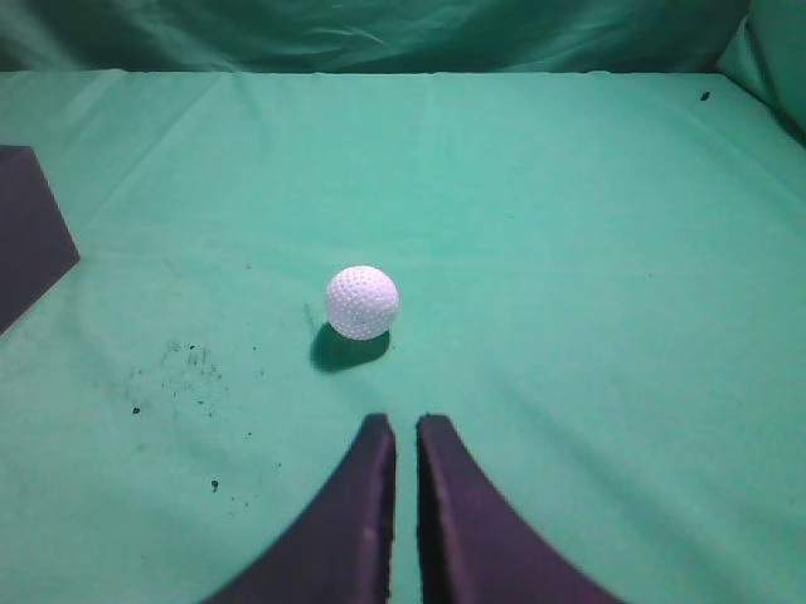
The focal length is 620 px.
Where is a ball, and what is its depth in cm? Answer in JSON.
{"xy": [363, 303], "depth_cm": 31.9}
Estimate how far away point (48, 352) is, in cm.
34.5
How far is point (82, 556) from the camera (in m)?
0.25
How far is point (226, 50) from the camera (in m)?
0.73
